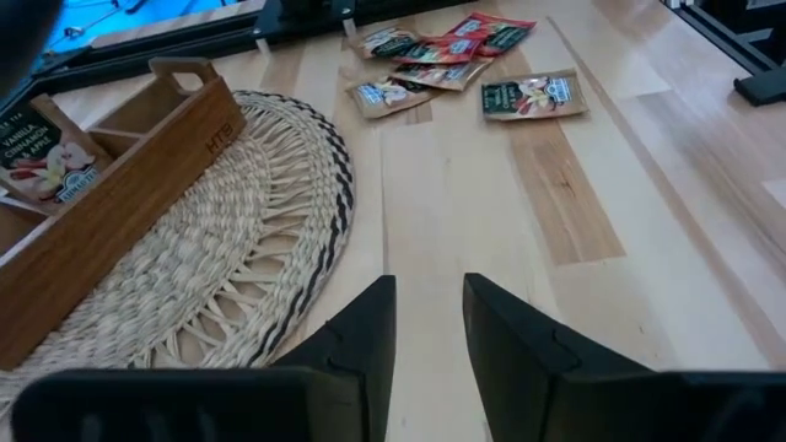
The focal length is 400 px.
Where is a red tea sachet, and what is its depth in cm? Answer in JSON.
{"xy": [448, 49], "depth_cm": 37.6}
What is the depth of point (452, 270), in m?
0.227
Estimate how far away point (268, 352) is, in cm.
21.1
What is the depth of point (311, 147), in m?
0.320
